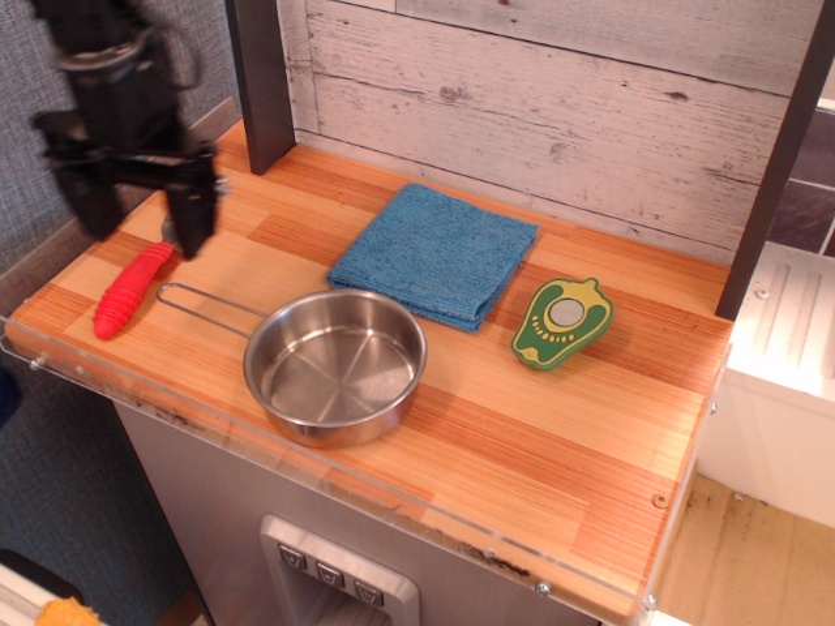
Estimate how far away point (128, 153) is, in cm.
37.9
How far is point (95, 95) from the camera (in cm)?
36.1
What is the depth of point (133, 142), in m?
0.376
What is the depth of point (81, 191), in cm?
40.8
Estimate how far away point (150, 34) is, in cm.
37.0
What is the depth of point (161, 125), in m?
0.391
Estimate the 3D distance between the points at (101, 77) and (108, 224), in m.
0.104
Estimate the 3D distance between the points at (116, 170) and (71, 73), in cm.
6.3
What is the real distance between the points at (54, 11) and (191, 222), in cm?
11.0
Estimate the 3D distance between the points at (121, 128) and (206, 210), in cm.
6.4
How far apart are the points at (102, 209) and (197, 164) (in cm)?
7.7
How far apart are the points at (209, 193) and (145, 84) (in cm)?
5.8
